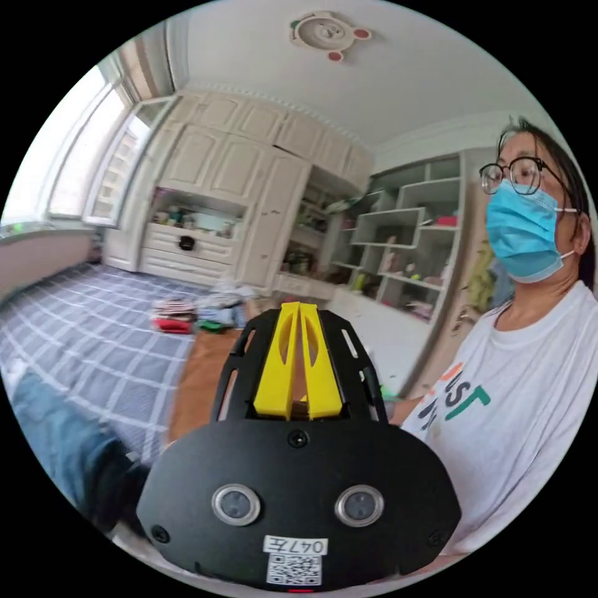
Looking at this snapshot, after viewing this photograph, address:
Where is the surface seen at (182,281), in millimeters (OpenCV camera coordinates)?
(-1422, -258, 1812)

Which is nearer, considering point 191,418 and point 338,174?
point 191,418

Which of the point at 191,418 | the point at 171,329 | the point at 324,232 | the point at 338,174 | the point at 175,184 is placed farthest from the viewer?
the point at 324,232

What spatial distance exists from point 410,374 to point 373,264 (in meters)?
1.545

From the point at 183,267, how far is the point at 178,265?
2.64 inches

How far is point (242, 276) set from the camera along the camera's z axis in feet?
6.768

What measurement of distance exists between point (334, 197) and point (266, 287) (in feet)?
6.331

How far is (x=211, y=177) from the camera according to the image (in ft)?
5.093

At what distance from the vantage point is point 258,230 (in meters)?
1.960

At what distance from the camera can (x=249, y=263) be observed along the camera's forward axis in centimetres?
204.3

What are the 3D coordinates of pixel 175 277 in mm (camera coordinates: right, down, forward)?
(-1480, -306, 1756)

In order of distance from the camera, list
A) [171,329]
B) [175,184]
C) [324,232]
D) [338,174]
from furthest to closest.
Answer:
[324,232] → [338,174] → [175,184] → [171,329]

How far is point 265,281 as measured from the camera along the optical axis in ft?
7.198

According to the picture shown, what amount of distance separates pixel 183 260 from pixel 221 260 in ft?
1.523

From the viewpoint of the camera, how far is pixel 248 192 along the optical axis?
5.814 feet

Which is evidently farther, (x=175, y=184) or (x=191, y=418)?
(x=175, y=184)

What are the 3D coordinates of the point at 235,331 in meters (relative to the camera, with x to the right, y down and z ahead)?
(-0.540, 0.226, 1.372)

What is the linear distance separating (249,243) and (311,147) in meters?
1.541

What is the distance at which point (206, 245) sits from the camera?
1793 millimetres

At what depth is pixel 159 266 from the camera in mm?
1646

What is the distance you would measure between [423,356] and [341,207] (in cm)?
238.5

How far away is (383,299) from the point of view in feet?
6.439

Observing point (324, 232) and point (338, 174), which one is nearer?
point (338, 174)
